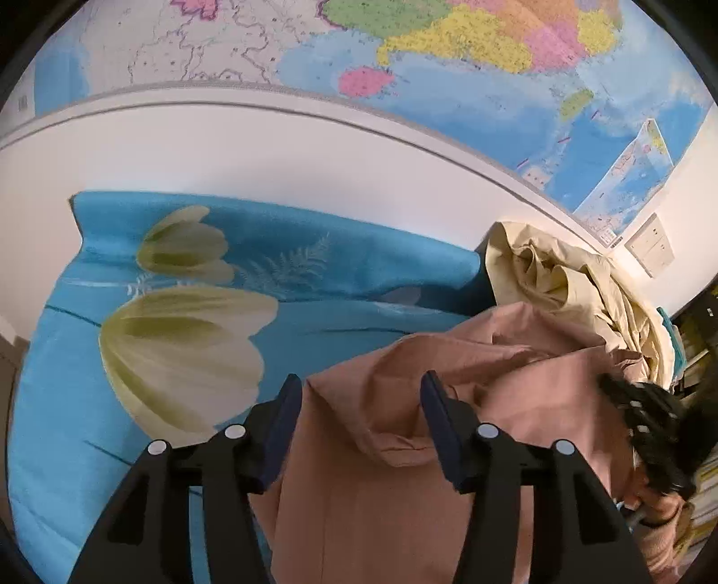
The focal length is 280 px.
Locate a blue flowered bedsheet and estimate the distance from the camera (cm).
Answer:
(314, 270), 26.9 cm

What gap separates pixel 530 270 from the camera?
0.813 ft

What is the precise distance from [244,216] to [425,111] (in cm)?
19.4

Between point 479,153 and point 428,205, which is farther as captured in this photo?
point 428,205

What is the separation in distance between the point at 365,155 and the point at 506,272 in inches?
7.49

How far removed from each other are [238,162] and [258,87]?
78 millimetres

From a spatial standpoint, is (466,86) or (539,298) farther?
(539,298)

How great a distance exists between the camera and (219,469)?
2.20 inches

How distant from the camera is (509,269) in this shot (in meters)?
0.269

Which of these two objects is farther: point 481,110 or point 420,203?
point 420,203

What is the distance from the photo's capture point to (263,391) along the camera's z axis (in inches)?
7.12

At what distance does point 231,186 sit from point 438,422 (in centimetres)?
26.7

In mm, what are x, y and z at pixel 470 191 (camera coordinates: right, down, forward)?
(122, -122, 267)

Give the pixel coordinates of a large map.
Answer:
(449, 68)

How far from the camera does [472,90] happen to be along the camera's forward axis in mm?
175

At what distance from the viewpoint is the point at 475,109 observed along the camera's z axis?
19.1cm

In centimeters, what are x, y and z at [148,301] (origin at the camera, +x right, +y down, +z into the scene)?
(-17.4, -0.1, 18.0)

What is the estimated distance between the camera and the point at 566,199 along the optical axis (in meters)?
0.268

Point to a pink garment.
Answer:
[382, 494]

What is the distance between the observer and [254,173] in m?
0.233
